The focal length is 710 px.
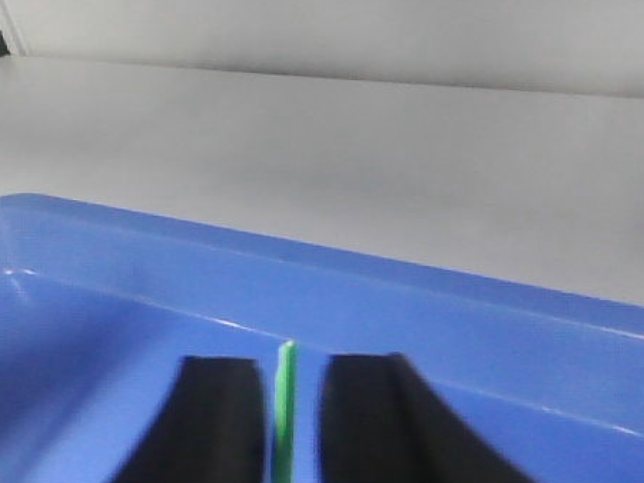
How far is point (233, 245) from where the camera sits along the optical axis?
258mm

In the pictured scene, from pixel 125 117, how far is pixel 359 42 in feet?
0.51

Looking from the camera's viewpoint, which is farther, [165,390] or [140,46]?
[140,46]

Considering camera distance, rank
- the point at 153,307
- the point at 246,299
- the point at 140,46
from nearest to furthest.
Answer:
the point at 246,299, the point at 153,307, the point at 140,46

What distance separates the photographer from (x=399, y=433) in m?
0.09

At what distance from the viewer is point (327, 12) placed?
418mm

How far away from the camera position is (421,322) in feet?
0.76

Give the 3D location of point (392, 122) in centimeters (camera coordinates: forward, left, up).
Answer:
(38.0, -3.8, 6.5)

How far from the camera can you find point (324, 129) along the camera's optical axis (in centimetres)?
38.6

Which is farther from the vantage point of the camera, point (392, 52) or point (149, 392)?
point (392, 52)

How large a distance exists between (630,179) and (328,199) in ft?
0.43

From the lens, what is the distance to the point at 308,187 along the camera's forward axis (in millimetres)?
340

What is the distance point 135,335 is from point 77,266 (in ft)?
0.16

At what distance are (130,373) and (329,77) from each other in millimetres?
257

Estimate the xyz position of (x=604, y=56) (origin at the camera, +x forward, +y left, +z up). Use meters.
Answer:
(0.357, -0.141, 0.093)

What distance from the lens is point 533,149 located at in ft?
1.11

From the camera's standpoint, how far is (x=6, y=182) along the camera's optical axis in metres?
0.40

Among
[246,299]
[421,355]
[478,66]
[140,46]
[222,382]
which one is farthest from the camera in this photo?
[140,46]

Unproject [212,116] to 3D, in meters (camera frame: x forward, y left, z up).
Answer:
(0.422, 0.066, 0.076)

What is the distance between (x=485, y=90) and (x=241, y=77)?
163 mm

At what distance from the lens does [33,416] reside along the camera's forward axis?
0.24m

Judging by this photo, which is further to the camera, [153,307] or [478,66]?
[478,66]

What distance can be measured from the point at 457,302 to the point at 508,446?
0.04m
